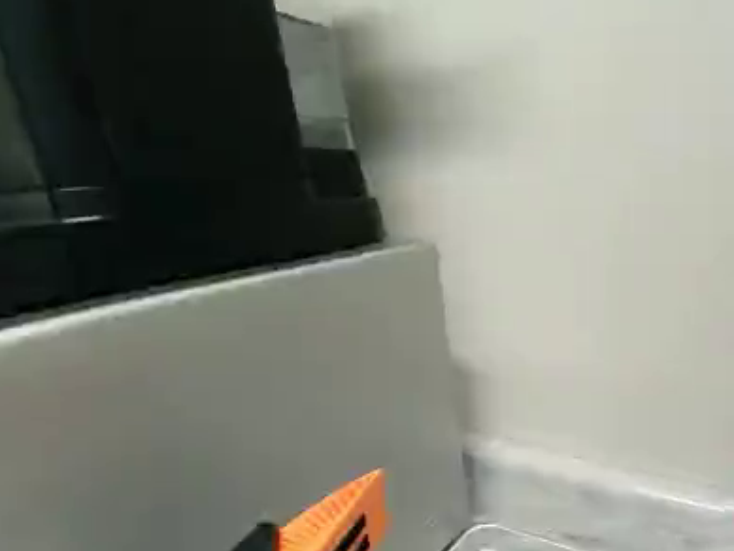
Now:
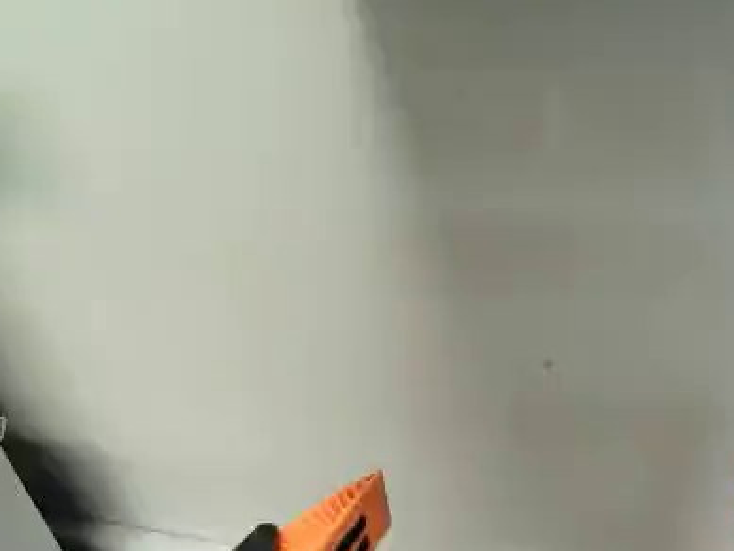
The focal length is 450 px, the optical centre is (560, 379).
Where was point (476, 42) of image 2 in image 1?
out of view
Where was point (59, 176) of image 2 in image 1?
[529, 134]
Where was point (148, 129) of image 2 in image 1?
[626, 91]
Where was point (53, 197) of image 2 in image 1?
[518, 152]
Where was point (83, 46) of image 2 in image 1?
[589, 25]
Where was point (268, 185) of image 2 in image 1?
[724, 132]
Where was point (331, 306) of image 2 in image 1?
out of view
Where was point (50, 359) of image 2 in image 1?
[462, 288]
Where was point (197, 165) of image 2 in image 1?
[662, 118]
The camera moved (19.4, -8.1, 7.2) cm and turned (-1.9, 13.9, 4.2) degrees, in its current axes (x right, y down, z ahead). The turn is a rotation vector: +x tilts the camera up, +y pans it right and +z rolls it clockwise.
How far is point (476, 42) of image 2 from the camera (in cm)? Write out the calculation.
In image 1: out of view, so can't triangulate
Depth by eye ≈ 21.3 cm
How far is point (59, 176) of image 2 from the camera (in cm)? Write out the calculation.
In image 1: (529, 134)
Lens distortion: too large to triangulate
Depth by eye ≈ 28.0 cm
